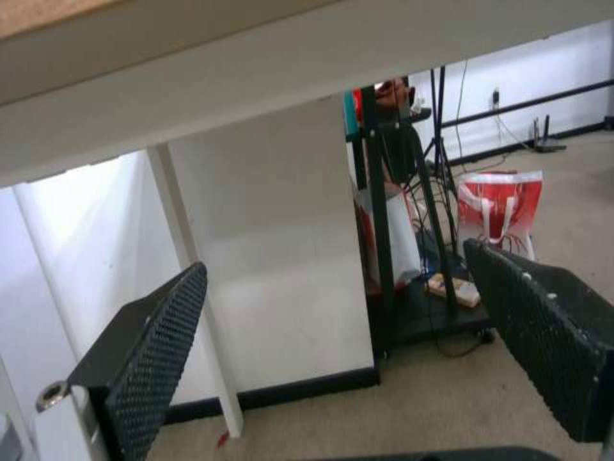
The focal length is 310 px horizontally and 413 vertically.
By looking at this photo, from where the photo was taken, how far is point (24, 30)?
0.473 feet

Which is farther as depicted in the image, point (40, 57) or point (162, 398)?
point (40, 57)

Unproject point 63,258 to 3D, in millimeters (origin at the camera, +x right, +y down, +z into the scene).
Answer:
(-719, 42, 896)

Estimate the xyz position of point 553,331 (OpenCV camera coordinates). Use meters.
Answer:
(0.063, 0.018, 0.080)

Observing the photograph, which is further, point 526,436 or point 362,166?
point 362,166

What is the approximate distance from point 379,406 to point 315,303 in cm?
29.5

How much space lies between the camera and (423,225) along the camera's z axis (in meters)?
1.53

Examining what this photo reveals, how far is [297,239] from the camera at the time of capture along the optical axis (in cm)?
87.9

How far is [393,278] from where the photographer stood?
1048mm

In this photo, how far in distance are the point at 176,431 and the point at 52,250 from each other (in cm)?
56.5

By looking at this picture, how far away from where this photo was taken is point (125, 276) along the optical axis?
0.91 m

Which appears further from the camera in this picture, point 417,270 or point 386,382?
point 417,270

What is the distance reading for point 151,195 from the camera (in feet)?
2.78

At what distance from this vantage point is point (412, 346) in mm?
1091

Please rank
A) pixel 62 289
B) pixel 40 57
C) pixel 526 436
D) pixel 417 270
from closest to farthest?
1. pixel 40 57
2. pixel 526 436
3. pixel 62 289
4. pixel 417 270

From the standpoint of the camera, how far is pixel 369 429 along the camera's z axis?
0.86m

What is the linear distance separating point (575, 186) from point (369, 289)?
1.61 metres

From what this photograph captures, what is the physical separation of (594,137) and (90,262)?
144.05 inches

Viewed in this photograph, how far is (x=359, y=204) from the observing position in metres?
1.14

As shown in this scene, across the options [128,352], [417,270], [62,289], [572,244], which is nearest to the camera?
[128,352]

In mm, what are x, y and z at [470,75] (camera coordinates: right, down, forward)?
(1428, -1084, 2739)

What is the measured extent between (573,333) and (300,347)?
93.0 centimetres

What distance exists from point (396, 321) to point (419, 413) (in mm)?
265
